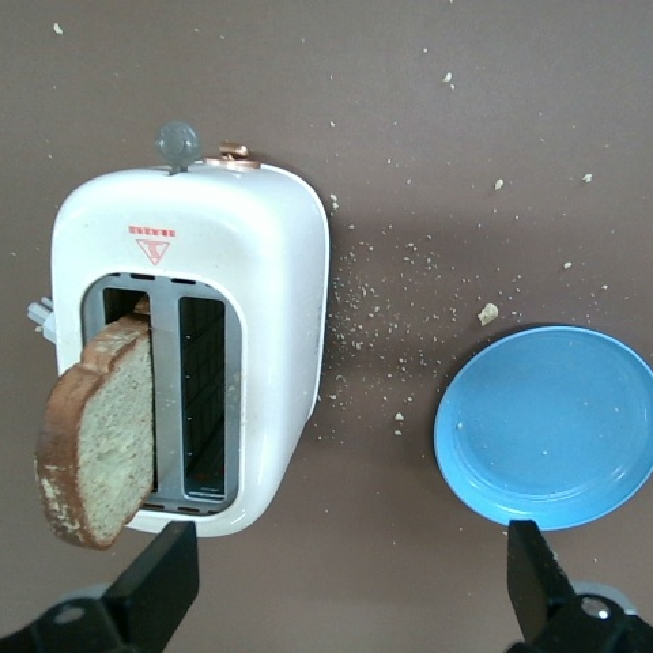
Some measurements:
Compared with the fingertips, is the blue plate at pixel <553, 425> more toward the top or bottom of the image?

Top

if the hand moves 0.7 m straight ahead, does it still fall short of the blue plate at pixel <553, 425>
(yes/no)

No

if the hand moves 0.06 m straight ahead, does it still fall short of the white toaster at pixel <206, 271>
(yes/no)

Yes

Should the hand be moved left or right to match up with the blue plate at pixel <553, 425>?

Right

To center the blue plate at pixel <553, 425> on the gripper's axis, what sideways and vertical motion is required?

Right by 0.157 m / down by 0.047 m

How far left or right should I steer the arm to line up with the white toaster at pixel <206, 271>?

Left by 0.084 m

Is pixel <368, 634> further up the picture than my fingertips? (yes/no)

No

